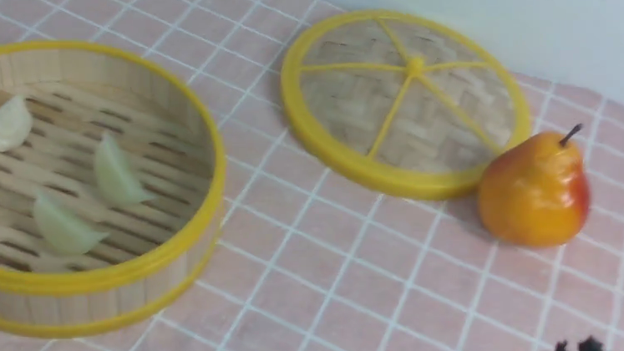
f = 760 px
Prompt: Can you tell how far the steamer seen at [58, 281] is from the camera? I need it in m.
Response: 0.429 m

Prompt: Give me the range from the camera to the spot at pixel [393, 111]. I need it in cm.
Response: 63.3 cm

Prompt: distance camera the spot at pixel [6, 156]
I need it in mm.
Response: 522 mm

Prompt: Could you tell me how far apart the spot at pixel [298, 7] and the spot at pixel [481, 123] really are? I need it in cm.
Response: 21.2 cm

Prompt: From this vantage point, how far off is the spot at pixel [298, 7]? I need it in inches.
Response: 28.9 in

